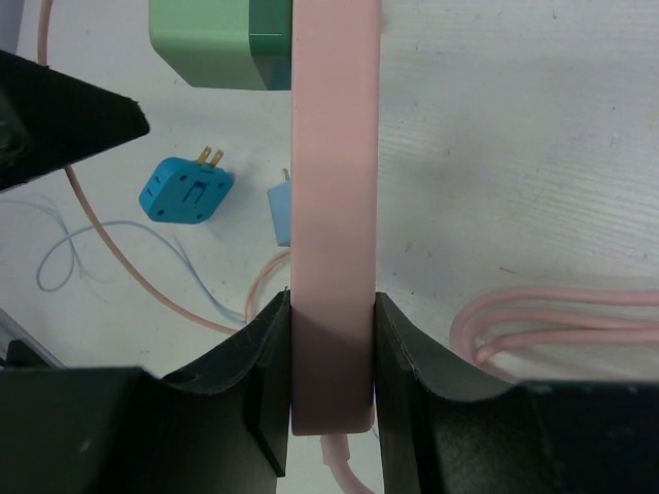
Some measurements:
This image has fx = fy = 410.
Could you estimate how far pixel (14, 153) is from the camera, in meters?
0.15 m

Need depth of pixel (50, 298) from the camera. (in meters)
0.50 m

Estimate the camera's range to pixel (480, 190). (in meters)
0.25 m

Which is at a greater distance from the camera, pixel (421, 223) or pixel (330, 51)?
pixel (421, 223)

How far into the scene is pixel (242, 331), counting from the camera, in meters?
0.10 m

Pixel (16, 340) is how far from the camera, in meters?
0.54 m

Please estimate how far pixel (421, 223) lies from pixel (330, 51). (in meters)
0.16 m

